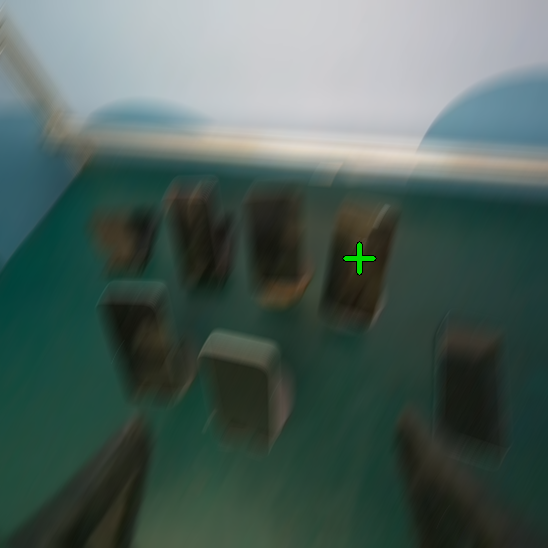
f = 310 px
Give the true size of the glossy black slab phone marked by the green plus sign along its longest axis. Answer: I'd guess 153 mm.
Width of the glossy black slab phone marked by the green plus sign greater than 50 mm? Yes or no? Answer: yes
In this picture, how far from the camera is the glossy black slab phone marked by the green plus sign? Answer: Around 389 mm.
